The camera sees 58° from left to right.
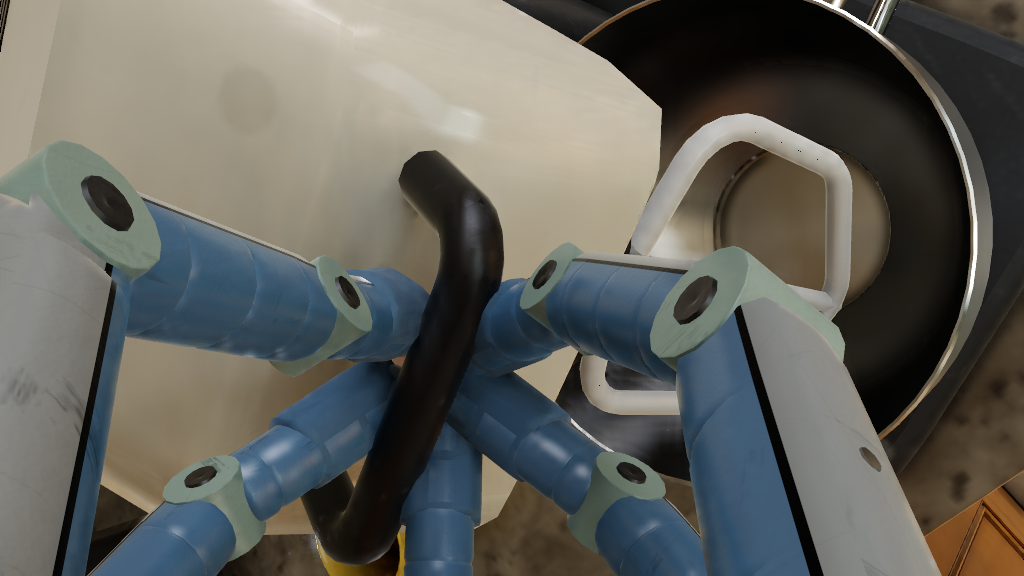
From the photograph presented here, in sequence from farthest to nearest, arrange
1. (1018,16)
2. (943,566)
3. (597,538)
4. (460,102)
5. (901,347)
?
(943,566), (1018,16), (901,347), (460,102), (597,538)

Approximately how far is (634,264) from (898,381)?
34.0 cm

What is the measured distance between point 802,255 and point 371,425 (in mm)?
373

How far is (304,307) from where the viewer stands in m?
0.113

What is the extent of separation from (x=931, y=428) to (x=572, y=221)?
1.207ft

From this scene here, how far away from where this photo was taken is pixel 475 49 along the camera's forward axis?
17.1 centimetres

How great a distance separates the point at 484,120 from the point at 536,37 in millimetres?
40

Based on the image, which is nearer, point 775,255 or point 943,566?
point 775,255

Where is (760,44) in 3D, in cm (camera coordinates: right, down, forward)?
(11.6, -11.4, 42.9)

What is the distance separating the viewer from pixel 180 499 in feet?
0.464

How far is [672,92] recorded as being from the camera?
1.518 ft

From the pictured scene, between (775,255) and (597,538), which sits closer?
(597,538)

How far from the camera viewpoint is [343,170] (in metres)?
0.163

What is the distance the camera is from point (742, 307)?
8.4cm

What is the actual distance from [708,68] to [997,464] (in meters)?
0.260

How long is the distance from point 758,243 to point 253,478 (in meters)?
0.396

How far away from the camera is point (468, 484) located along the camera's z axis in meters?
0.164

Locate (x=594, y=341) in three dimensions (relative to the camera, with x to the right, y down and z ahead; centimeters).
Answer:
(1.0, 0.7, 11.6)

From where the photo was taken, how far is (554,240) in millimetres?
192

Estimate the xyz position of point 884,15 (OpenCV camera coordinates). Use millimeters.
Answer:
(161, -118, 395)

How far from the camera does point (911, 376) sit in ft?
1.312

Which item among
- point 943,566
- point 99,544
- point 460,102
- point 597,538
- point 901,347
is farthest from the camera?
point 943,566

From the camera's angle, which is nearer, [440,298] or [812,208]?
[440,298]
